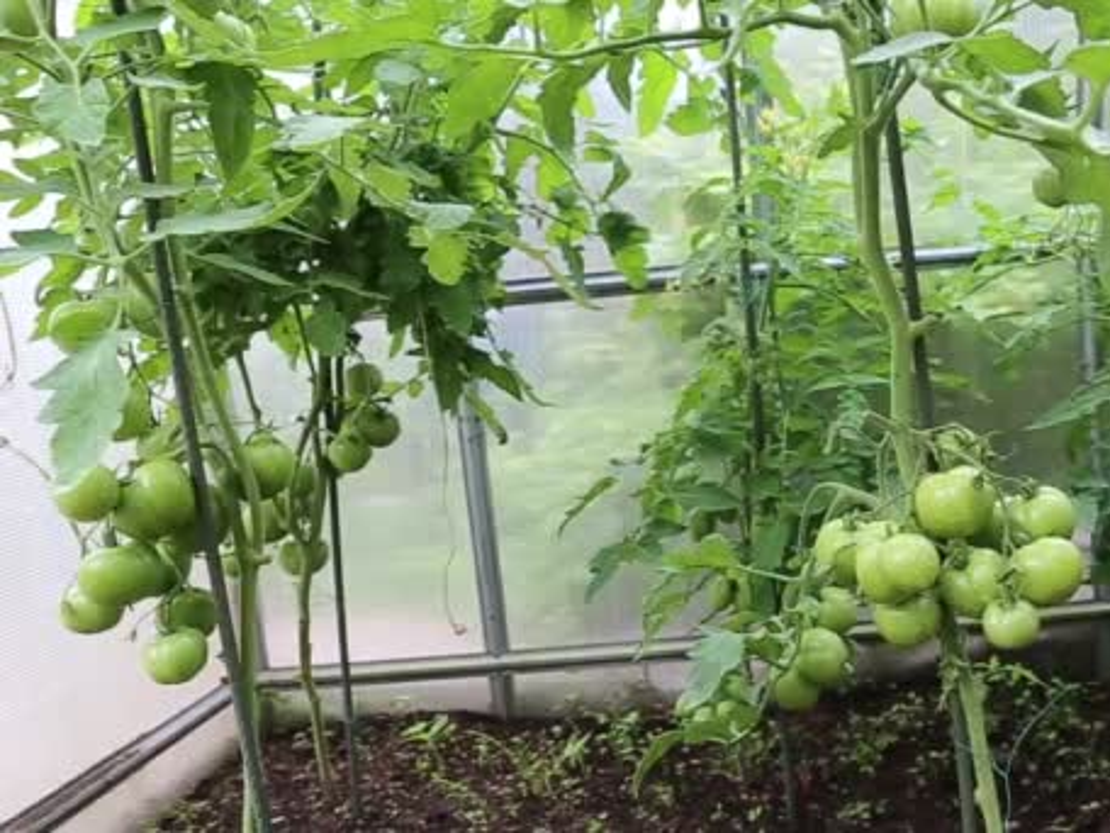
Looking at the green tomato near (122, 576) and the tomato leaf near (83, 405), what sits nearer the lens is the tomato leaf.
The distance separating the green leaf near (232, 217) and the green tomato near (122, 576) is roughly 0.32m.
Between the spot at (115, 583) and the spot at (337, 383), the one closer to the camera is the spot at (115, 583).
The direct distance between the spot at (115, 583) and the tomato leaf near (83, 405) works out to 0.27m.
